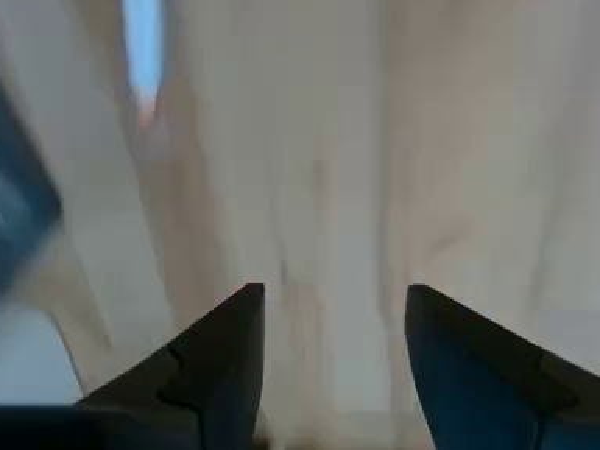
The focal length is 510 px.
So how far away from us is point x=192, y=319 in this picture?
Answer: 268 mm.
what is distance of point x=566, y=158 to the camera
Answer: 194 mm.
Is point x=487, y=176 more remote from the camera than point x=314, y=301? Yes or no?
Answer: No.
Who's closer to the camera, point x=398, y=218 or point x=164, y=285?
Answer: Point x=398, y=218.
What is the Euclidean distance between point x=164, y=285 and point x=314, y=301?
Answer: 78 mm.
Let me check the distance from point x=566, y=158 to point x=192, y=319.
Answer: 192 mm.
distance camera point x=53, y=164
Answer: 231 mm.
